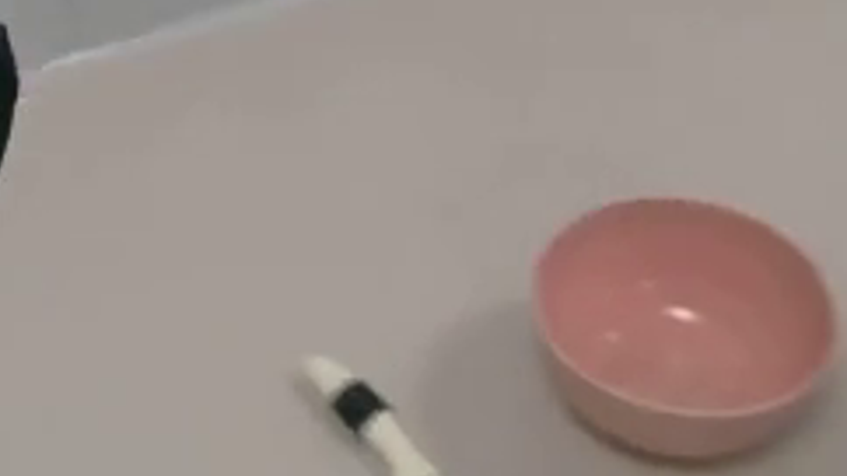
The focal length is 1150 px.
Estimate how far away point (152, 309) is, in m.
0.679
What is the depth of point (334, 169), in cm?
77.4
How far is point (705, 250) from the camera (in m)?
0.622
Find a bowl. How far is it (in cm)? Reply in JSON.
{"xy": [684, 306], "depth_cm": 62.7}
